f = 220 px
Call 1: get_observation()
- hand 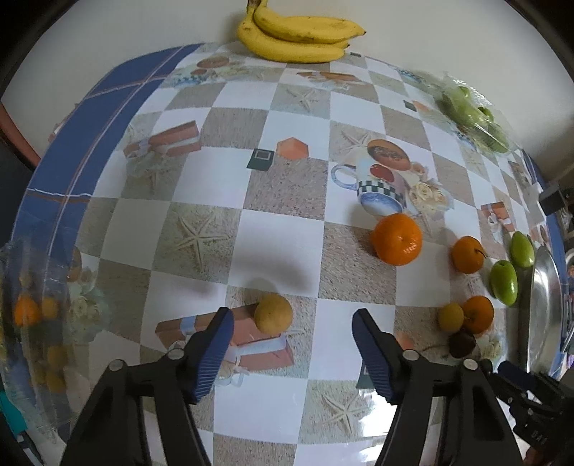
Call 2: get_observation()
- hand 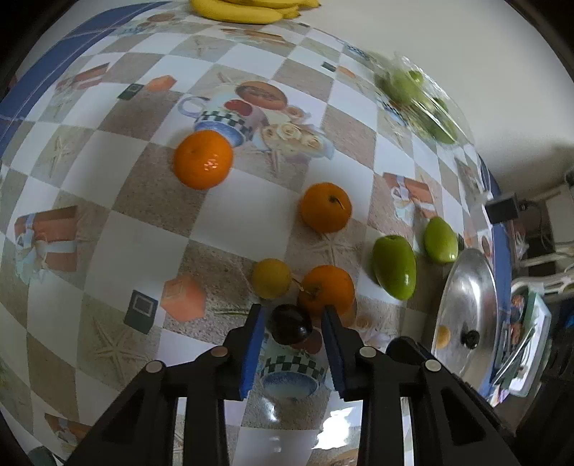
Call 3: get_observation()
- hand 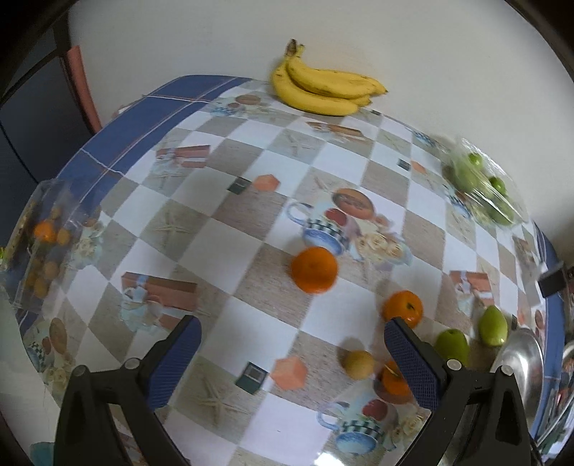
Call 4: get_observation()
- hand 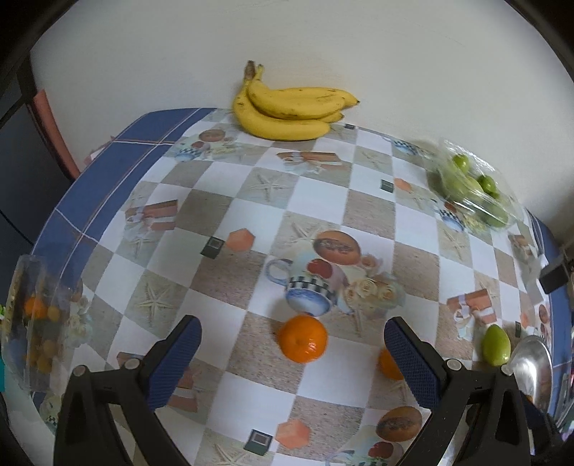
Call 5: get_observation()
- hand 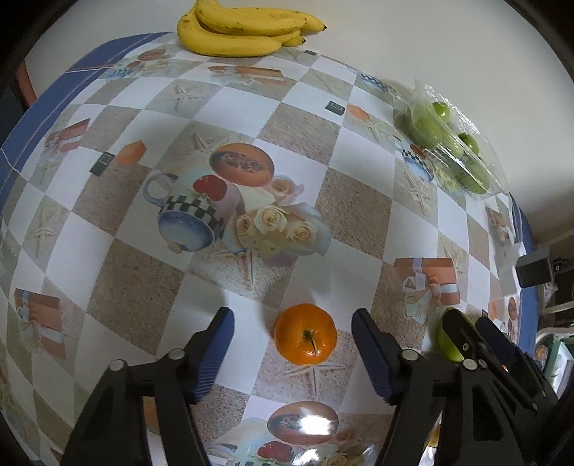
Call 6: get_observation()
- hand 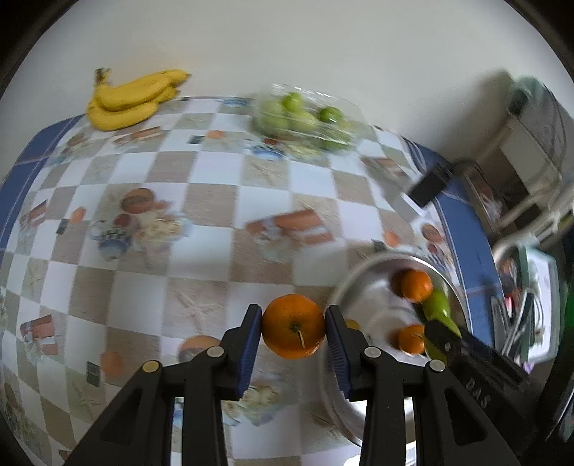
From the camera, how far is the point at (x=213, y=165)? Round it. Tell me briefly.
Close to 27 cm.
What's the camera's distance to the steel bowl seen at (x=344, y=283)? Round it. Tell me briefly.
About 20 cm.
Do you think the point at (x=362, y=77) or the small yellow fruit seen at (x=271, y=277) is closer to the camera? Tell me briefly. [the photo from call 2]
The closer one is the small yellow fruit seen at (x=271, y=277).
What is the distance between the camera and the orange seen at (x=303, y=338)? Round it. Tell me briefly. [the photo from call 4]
The orange seen at (x=303, y=338) sits about 16 cm away.
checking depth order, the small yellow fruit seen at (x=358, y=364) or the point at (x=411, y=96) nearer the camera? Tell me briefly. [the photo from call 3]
That's the small yellow fruit seen at (x=358, y=364).
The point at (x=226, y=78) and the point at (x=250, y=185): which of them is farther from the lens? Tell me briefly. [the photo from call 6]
The more distant is the point at (x=226, y=78).
